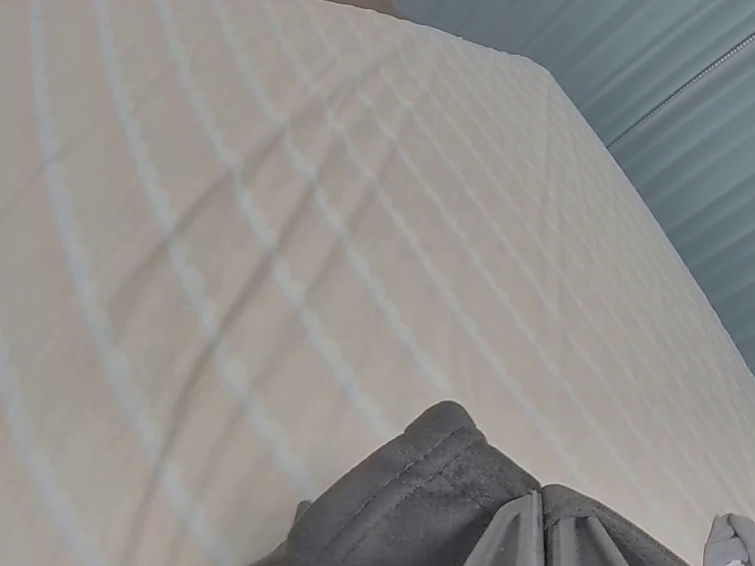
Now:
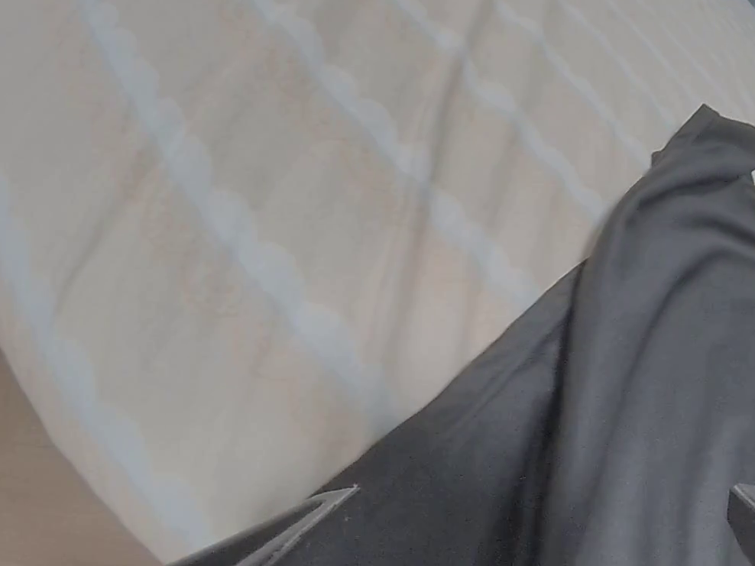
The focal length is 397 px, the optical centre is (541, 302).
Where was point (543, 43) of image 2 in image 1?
[303, 308]
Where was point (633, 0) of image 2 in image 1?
[446, 225]
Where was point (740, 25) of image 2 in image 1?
[597, 216]
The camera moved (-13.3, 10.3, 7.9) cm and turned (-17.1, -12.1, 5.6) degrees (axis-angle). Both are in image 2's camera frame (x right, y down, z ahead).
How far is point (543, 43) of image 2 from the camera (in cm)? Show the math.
Match in image 1: (303, 308)
Lens distortion: too large to triangulate
Depth by eye ≈ 24.0 cm
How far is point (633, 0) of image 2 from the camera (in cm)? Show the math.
Match in image 1: (446, 225)
Lens distortion: too large to triangulate
Depth by eye ≈ 36.0 cm
